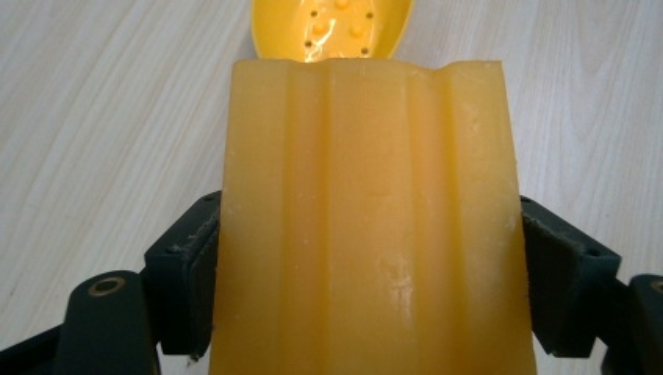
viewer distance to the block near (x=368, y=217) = 0.074 m
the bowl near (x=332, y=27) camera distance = 0.199 m
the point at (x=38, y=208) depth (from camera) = 0.201 m
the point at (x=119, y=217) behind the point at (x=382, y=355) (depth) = 0.127 m
